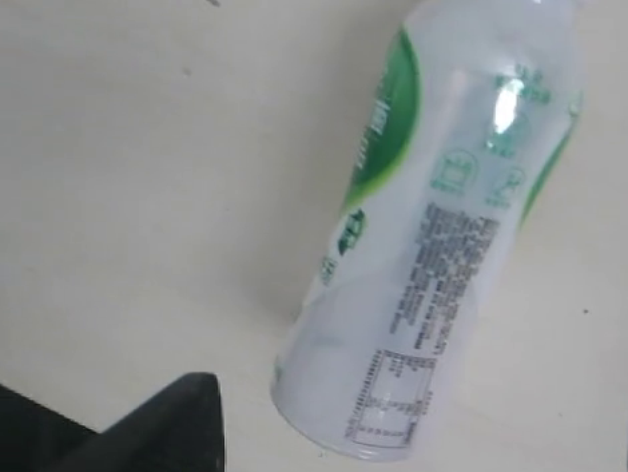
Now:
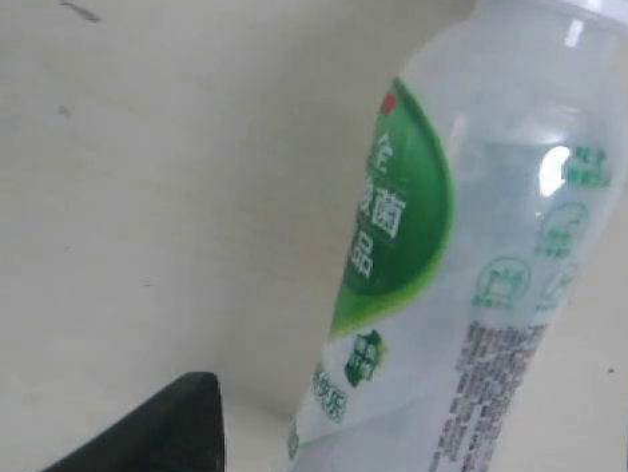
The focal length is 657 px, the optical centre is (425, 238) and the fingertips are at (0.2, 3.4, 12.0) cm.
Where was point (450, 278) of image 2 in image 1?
[414, 164]
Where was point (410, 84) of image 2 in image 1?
[407, 26]
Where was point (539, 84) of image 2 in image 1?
[502, 27]
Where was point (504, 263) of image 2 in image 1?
[456, 154]
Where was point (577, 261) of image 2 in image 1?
[524, 167]
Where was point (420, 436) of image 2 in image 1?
[383, 296]
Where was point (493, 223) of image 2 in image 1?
[449, 121]
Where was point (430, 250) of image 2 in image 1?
[401, 141]
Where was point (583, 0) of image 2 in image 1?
out of view
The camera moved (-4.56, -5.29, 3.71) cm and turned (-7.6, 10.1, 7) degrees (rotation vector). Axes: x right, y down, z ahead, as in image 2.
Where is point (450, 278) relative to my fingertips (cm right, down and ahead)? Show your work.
In image 1: (414, 164)
Lens distortion: small
With the camera's turn undone = (414, 164) rotated by (7.6, -10.1, -7) degrees = (280, 81)
Parallax in y = 81 - 278 = -197 px
Pixels from centre = 81 - 238 = -157 px
Depth = (focal length × move down - pixels from centre × move ahead) / parallax = (657 × (-5.29) - (-157) × 3.71) / (-197) = (-3475.53 - (-582.47)) / (-197) = -2893.06 / (-197) = 14.7 cm
Right of the camera = (x - centre x) × depth / focal length = (450 - 425) × 14.7 / 657 = 0.6 cm
Down from the camera = (y - centre y) × depth / focal length = (278 - 238) × 14.7 / 657 = 0.9 cm
From the fingertips = (right, down, depth) - fingertips = (0.6, 0.9, 14.7) - (0.2, 3.4, 12.0) = (0.4, -2.5, 2.7) cm
Between the fingers? no
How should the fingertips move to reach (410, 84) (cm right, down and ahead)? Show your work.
In image 1: (407, 26)
Lens distortion: small
With the camera's turn undone = (407, 26) rotated by (7.6, -10.1, -7) degrees = (251, -70)
Parallax in x = 251 - 410 = -159 px
Pixels from centre = 251 - 425 = -174 px
Depth = (focal length × move right - pixels from centre × move ahead) / parallax = (657 × (-4.56) - (-174) × 3.71) / (-159) = (-2995.92 - (-645.54)) / (-159) = -2350.38 / (-159) = 14.8 cm
Right of the camera = (x - centre x) × depth / focal length = (410 - 425) × 14.8 / 657 = -0.3 cm
Down from the camera = (y - centre y) × depth / focal length = (84 - 238) × 14.8 / 657 = -3.5 cm
From the fingertips = (right, down, depth) - fingertips = (-0.3, -3.5, 14.8) - (0.2, 3.4, 12.0) = (-0.5, -6.9, 2.8) cm
Between the fingers? no
